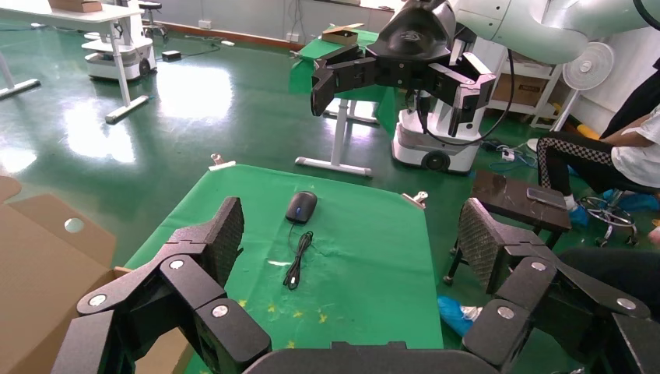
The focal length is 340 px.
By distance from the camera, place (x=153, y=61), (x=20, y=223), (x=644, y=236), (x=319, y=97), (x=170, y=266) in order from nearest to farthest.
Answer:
1. (x=170, y=266)
2. (x=319, y=97)
3. (x=20, y=223)
4. (x=644, y=236)
5. (x=153, y=61)

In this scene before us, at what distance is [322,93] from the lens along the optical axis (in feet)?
0.910

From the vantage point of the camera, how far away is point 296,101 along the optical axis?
3.103m

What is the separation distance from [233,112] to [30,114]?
1450 millimetres

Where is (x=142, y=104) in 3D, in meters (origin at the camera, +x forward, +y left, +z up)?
(2.773, 1.556, 0.718)

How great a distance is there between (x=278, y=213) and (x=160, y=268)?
2.319 feet

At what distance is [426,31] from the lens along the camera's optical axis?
0.317 metres

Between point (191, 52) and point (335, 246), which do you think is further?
point (191, 52)

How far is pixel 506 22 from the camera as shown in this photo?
487 mm

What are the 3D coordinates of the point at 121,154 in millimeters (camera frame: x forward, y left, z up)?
(2112, 1313, 229)

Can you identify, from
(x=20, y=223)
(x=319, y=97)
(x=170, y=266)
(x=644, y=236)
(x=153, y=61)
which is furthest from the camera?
(x=153, y=61)

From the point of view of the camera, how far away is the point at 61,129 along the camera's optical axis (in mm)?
2320

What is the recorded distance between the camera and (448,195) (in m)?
2.169

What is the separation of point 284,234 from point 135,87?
3.042 m

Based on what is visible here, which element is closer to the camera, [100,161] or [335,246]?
[335,246]

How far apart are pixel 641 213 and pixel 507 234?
2.790 metres

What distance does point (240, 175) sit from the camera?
923mm

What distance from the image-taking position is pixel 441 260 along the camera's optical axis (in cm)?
168.4

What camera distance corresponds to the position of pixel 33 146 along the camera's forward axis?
83.40 inches

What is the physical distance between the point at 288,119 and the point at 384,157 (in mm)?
857

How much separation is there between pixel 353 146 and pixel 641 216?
1918mm

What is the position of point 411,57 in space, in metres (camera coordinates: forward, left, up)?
(0.297, -0.071, 0.118)
